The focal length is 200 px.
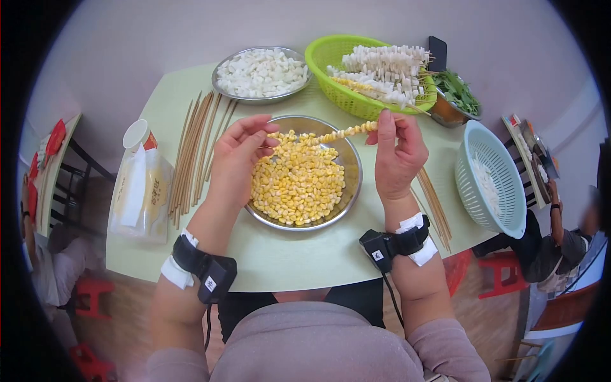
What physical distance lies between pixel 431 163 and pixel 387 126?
310 mm

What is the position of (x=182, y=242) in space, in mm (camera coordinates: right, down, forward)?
(-160, 66, 189)

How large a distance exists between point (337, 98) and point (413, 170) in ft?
0.78

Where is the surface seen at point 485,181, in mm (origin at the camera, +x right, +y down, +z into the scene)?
(452, -16, 374)

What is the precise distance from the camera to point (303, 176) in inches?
12.86

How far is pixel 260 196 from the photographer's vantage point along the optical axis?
297 millimetres

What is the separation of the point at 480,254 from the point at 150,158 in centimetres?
194.5

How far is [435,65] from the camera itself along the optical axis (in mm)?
437

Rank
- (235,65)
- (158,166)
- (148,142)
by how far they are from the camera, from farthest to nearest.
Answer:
(235,65)
(148,142)
(158,166)

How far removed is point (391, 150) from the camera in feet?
0.68

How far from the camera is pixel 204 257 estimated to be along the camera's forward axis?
0.20m

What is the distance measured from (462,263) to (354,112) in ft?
3.99

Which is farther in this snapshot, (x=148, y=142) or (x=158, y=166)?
(x=148, y=142)

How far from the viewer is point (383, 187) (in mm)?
242

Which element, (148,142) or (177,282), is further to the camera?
(148,142)

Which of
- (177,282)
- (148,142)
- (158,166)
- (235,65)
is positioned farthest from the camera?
(235,65)

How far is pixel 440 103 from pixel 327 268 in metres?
0.51

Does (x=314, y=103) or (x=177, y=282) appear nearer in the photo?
(x=177, y=282)

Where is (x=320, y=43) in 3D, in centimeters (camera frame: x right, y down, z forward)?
(1.1, -35.1, 38.5)

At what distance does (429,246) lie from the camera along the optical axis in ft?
0.80

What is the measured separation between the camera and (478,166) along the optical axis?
393 mm

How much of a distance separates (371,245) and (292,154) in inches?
7.98

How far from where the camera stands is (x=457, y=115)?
43.3 centimetres
